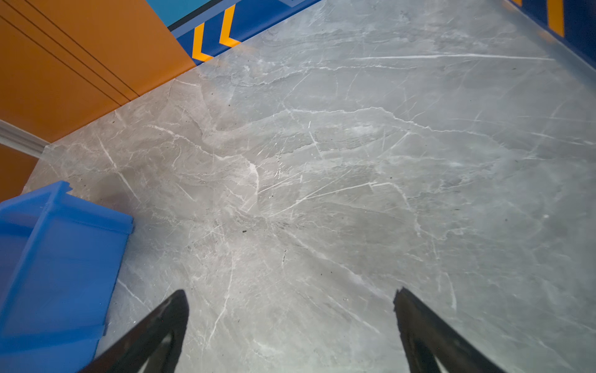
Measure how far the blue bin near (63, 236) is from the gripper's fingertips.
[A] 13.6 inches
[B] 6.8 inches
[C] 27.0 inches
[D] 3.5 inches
A
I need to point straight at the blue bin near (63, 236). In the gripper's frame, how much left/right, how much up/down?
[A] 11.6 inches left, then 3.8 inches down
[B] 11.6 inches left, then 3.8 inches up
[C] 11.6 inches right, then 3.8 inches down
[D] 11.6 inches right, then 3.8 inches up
A
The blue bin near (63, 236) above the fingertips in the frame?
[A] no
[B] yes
B
